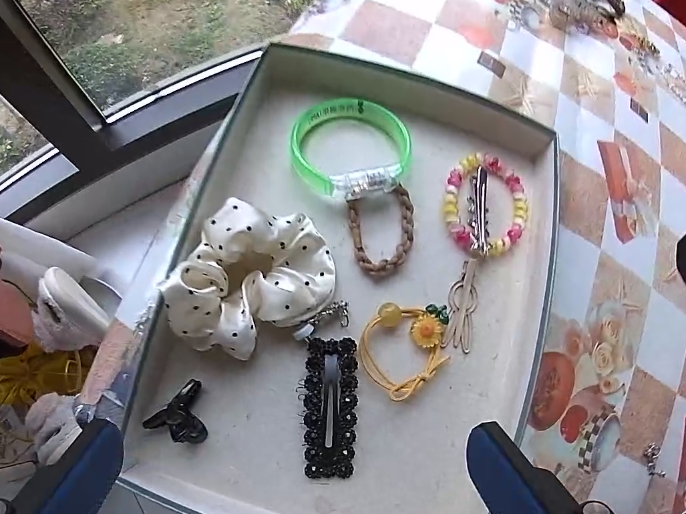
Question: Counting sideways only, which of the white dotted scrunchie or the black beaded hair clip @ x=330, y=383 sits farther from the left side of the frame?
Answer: The black beaded hair clip.

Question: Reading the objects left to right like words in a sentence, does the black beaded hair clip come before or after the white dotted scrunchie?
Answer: After.

